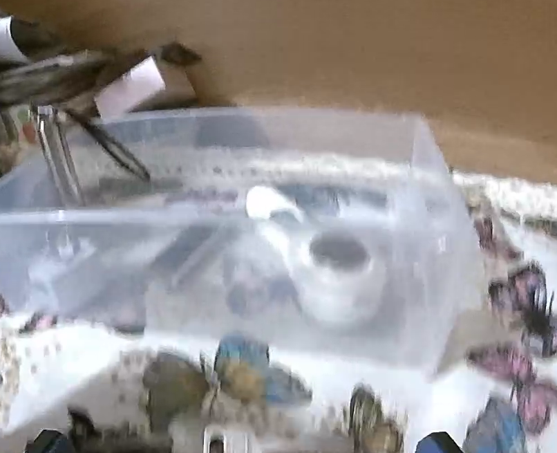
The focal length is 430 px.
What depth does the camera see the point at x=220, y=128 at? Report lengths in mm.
roughly 320 mm
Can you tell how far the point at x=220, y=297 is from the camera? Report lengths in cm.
roughly 18.9 cm
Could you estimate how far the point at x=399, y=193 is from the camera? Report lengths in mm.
roughly 341 mm
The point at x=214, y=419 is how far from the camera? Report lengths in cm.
roughly 16.4 cm
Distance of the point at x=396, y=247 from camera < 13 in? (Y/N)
Y
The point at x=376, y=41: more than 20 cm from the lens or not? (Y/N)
Y
